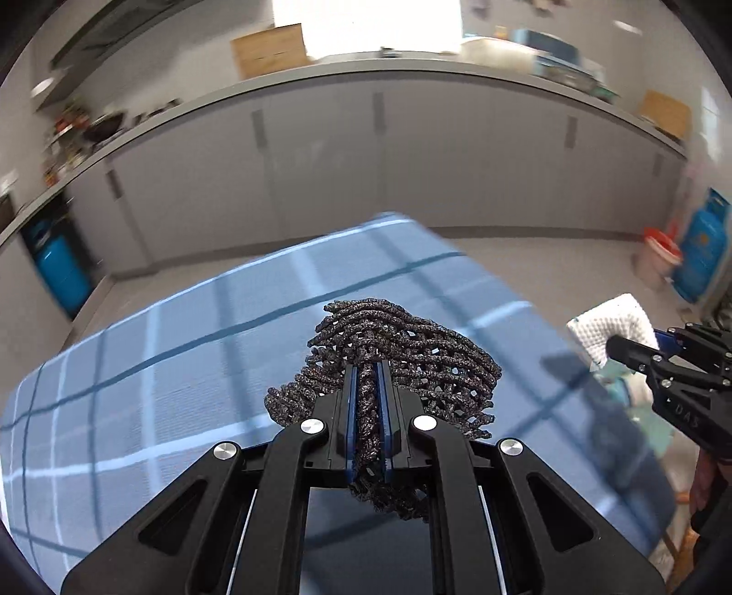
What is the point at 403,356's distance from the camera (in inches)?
4.95

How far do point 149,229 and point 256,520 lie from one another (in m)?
1.536

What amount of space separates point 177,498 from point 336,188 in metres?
1.119

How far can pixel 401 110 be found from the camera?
0.834m

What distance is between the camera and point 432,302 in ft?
0.919

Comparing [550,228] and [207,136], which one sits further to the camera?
[550,228]

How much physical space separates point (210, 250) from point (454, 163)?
1.164 metres

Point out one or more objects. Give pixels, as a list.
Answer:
- dark mesh wad (402, 361)

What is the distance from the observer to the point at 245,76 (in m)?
0.971

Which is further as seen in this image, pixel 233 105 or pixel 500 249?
pixel 500 249

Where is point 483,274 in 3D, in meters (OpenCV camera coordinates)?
(0.142, -0.030, 0.311)

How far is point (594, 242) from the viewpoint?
3.890ft

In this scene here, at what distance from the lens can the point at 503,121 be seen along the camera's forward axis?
831 mm

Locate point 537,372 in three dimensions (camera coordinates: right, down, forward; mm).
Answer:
(154, 64, 209)

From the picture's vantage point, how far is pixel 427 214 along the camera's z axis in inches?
44.77

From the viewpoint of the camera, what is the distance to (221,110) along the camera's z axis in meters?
0.775

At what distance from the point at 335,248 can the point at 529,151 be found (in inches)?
41.83

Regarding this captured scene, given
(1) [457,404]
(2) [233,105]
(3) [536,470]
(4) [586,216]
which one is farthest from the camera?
(4) [586,216]
